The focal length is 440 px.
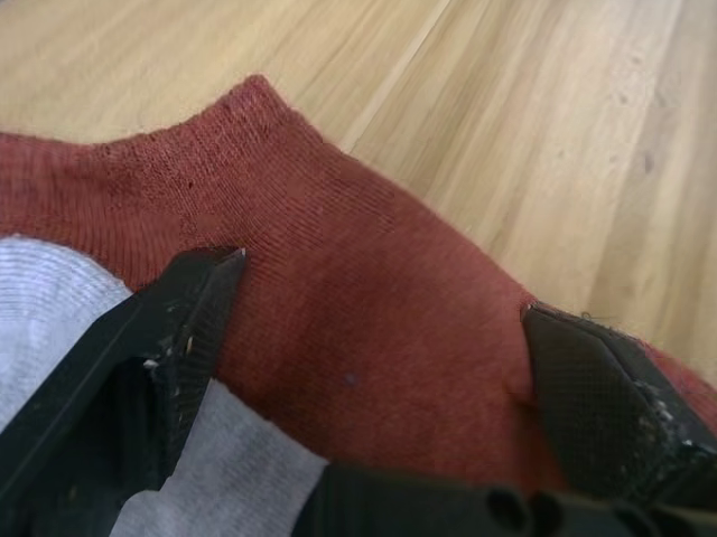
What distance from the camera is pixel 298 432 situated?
0.284ft

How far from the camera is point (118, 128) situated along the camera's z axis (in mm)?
120

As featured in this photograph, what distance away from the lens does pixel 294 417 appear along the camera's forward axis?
0.09 m

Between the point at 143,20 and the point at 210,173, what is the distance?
8.0cm

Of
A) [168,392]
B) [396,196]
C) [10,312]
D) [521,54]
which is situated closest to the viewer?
[168,392]

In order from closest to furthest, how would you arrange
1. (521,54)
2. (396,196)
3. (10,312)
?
1. (10,312)
2. (396,196)
3. (521,54)

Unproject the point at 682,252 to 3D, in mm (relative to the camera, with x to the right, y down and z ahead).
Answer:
(100, -5, 135)

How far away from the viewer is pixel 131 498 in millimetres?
73

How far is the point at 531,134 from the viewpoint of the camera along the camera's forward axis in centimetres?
15.2

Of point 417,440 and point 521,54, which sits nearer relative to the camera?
point 417,440

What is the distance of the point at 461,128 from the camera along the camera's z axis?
0.15 meters

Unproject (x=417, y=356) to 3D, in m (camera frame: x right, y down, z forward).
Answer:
(0.012, 0.019, 0.096)

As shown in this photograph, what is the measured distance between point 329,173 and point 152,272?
0.162 ft

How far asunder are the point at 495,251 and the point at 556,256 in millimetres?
19

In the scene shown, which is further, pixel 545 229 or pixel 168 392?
pixel 545 229

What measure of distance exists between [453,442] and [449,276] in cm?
3.7

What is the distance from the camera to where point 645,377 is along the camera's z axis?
6.9cm

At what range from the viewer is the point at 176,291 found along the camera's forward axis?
7.2 centimetres

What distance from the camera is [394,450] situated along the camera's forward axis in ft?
0.29

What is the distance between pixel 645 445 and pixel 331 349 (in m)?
0.06

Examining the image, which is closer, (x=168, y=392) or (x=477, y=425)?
(x=168, y=392)

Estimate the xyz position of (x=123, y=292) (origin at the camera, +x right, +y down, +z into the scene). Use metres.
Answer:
(-0.049, 0.005, 0.091)
